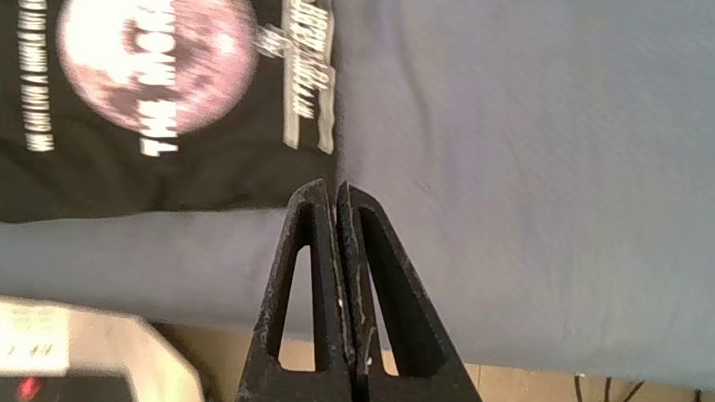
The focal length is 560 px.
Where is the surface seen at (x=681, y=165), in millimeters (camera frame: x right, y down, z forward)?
(249, -27, 470)

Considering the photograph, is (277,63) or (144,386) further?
(144,386)

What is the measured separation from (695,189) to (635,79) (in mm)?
98

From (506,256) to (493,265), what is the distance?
0.012m

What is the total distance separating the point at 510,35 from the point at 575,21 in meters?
0.054

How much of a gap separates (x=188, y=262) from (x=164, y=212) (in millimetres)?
43

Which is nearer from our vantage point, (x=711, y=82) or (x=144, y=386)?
(x=711, y=82)

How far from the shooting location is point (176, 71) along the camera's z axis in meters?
0.398

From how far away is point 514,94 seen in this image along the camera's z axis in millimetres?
452

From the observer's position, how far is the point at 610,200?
456 mm

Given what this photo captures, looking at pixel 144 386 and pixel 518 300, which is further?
pixel 144 386

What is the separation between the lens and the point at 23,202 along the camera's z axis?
0.377 m

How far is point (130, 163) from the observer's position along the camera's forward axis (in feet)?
1.283

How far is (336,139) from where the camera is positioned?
42.0 cm

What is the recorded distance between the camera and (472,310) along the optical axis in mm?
443

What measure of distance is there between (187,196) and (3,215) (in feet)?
0.446

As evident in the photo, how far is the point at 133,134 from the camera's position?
39.3 centimetres

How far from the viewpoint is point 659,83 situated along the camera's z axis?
0.472 m

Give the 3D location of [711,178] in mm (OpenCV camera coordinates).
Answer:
(273, -17, 473)

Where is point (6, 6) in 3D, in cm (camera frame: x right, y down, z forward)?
(-25.5, -14.2, 37.4)

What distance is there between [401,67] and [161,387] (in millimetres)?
540
